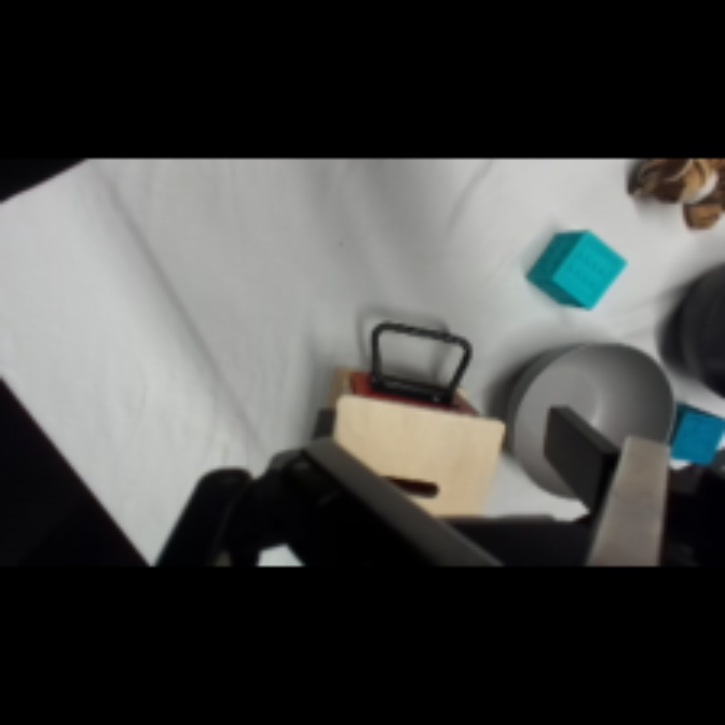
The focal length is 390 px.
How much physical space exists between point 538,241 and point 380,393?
0.243 meters

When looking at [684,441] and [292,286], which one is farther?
[684,441]

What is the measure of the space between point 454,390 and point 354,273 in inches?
6.39

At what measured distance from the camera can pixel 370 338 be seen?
17.15 inches

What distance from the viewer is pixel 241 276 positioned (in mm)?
406

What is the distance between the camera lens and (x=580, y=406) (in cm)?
47.0

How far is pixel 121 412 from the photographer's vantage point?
1.408 ft

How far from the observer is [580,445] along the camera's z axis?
0.416ft

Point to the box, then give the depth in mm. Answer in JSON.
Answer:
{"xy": [425, 457], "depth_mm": 366}

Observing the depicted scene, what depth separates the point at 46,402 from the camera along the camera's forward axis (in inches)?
16.48

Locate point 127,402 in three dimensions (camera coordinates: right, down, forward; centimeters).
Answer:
(-25.8, 3.9, 42.7)

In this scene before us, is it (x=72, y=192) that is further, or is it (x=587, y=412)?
(x=587, y=412)

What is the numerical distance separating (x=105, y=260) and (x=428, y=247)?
329mm

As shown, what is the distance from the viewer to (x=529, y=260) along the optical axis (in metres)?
0.431

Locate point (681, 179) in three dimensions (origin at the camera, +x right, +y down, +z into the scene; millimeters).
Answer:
(303, -180, 374)

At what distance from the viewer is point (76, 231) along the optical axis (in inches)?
15.01

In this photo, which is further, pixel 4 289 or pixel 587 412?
pixel 587 412

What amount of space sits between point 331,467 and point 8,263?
1.513 ft
